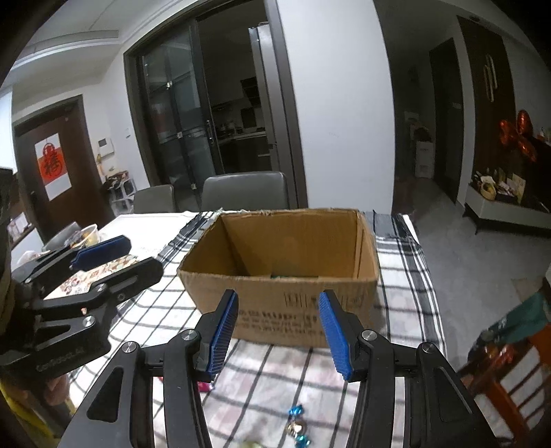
true distance the spot at column 445, row 172 to the spot at column 146, row 98 ... 3.67 meters.
true distance the spot at column 181, row 160 to the spot at column 191, row 120 ... 0.41 meters.
true distance the spot at column 419, row 137 to the spot at column 228, row 61 ... 3.43 meters.
distance camera to the spot at column 181, row 160 ... 1.74 meters.
the spot at column 146, row 98 camera range ... 1.41 meters.
foreground pick, the spot at column 228, row 61 vs the spot at column 191, row 120 ... The spot at column 191, row 120.
estimated depth of the spot at column 428, row 186 ... 2.46 meters.
the spot at column 419, row 137 camera depth ... 2.54 meters.
